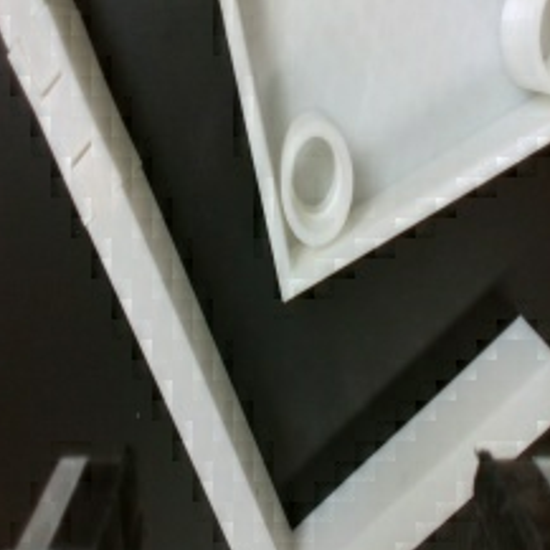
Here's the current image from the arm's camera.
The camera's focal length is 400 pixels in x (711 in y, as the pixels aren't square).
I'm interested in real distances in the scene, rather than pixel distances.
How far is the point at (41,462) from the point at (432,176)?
around 23.0 centimetres
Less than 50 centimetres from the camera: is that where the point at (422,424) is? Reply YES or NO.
YES
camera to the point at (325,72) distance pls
around 19.5 centimetres
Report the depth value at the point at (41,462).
around 23.2 centimetres
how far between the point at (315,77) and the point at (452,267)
around 9.4 centimetres
